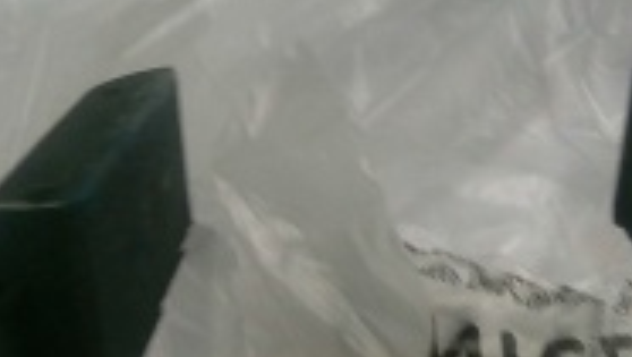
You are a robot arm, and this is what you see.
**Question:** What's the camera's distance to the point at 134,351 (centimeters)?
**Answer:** 9 cm

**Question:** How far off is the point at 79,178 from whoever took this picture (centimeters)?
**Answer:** 8 cm

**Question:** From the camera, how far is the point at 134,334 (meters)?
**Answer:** 0.09 m

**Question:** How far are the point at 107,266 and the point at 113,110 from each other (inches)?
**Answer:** 1 in

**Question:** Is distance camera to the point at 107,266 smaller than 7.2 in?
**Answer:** yes

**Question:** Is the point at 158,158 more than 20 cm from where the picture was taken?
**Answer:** no

